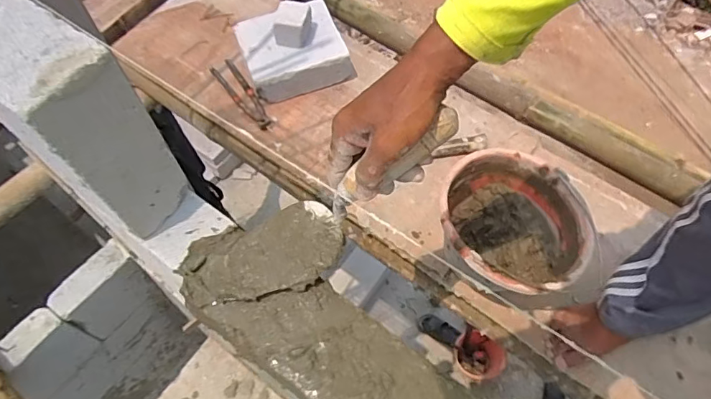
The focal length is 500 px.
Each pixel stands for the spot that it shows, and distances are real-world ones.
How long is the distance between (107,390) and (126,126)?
1314mm

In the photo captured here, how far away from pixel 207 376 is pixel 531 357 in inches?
23.15

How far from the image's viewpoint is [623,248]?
3.104 ft

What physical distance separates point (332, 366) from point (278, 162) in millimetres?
645

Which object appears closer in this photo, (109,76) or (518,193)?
(109,76)

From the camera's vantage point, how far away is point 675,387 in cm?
83.6

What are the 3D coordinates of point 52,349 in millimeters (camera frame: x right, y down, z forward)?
(-694, 345, 1140)

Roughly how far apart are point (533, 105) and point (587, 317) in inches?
20.20

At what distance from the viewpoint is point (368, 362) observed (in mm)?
435

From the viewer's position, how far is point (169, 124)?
184.9cm

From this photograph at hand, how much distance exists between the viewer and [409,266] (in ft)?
3.113

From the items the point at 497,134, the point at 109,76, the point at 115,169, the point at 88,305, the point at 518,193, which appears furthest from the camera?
the point at 88,305

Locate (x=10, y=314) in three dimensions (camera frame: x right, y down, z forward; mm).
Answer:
(-1493, 499, 2150)

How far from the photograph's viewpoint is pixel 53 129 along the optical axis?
0.348m

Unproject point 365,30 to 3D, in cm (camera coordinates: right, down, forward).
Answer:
(2.5, -43.0, 126.4)

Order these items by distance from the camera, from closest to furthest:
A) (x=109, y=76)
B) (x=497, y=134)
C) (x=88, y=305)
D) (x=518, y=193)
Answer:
(x=109, y=76) < (x=518, y=193) < (x=497, y=134) < (x=88, y=305)

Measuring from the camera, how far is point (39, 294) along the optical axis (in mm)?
2247

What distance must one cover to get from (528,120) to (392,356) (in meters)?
0.839

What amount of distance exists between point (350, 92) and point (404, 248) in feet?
1.272

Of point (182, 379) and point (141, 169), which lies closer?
point (141, 169)

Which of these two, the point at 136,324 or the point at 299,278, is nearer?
the point at 299,278

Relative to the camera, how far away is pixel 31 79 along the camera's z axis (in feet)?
1.104

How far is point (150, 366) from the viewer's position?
1571 mm
